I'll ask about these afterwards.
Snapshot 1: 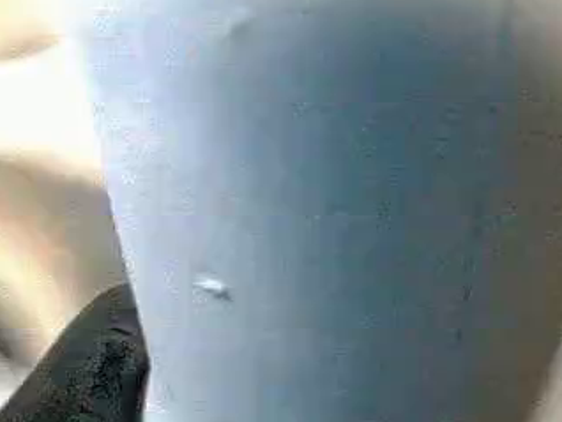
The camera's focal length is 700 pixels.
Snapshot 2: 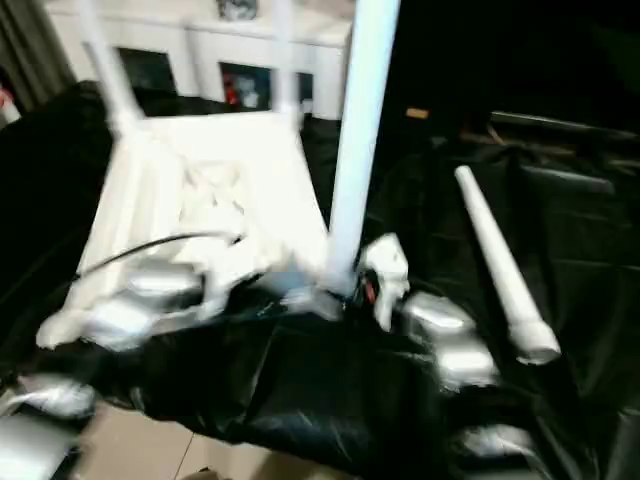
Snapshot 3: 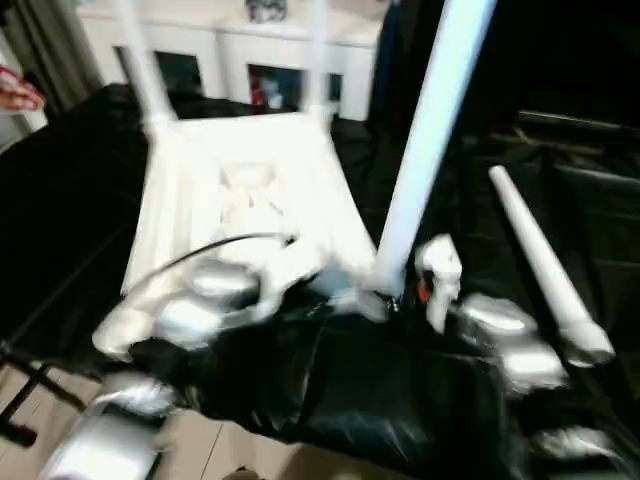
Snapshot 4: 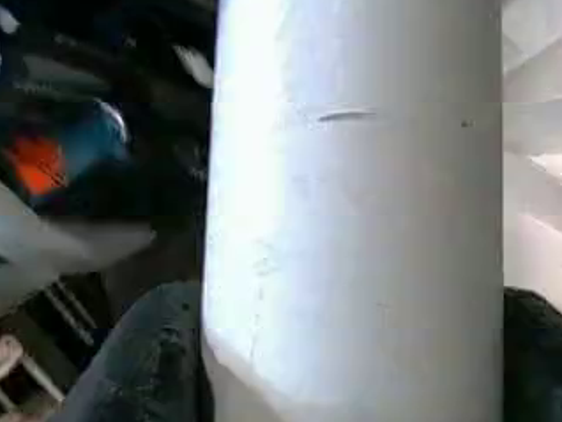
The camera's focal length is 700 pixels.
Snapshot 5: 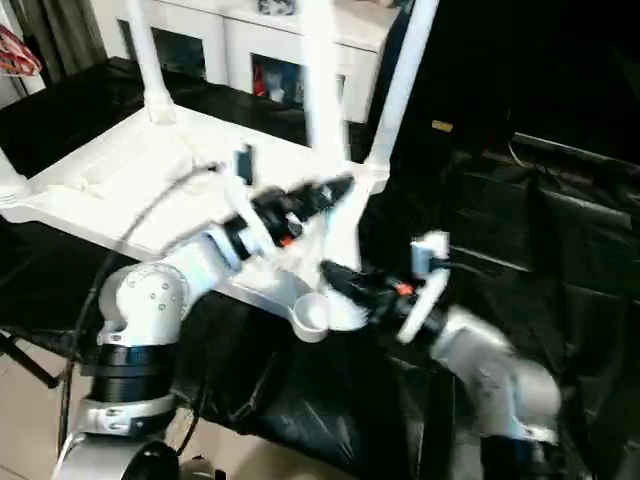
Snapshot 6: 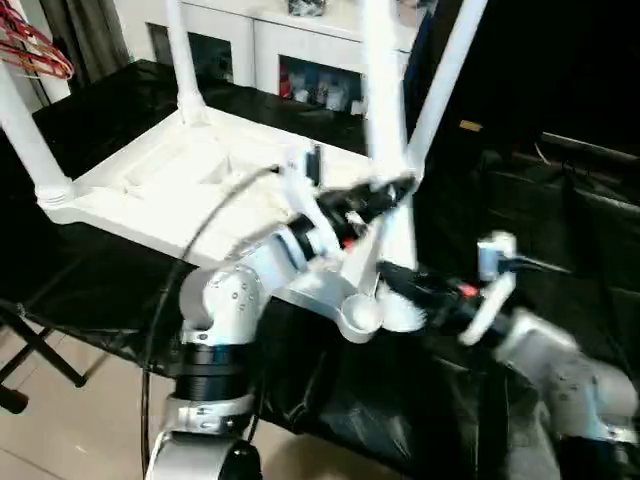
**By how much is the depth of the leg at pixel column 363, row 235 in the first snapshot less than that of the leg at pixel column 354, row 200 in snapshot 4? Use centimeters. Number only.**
2.9

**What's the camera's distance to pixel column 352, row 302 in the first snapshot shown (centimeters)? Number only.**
5.3

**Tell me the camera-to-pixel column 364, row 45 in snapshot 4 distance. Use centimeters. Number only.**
8.3

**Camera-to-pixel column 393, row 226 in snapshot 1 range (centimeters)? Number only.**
4.9

